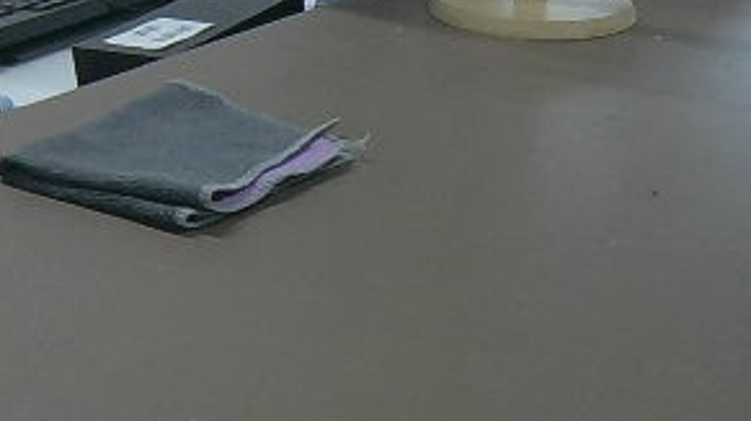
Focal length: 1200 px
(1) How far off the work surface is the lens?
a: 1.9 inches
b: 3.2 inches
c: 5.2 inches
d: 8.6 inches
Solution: d
